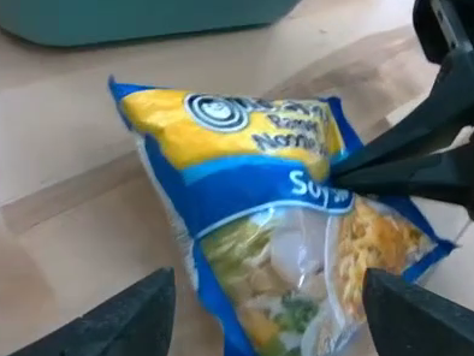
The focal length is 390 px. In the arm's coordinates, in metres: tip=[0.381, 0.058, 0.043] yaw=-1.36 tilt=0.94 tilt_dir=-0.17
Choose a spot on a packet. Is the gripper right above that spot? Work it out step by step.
Packet: pixel (267, 225)
Where the gripper would land: (236, 304)
Gap right in the image ≈ 0.006 m
Gap up in the image ≈ 0.025 m
Image right, in the arm's axes = (cos(yaw), sin(yaw)) = (cos(-1.36), sin(-1.36)) = (0.209, -0.978)
Image up, in the arm's axes = (-sin(yaw), cos(yaw)) = (0.978, 0.209)
Move = gap right · image right + gap up · image up = 0.006 · (0.209, -0.978) + 0.025 · (0.978, 0.209) = (0.026, -0.001) m
Goal = tip + move = (0.381, 0.058) + (0.026, -0.001) = (0.407, 0.057) m
Distance to move = √(0.026² + (-0.001)²) = 0.026 m
Lined up (within 0.02 m)? 0.026 ≥ 0.02, so no
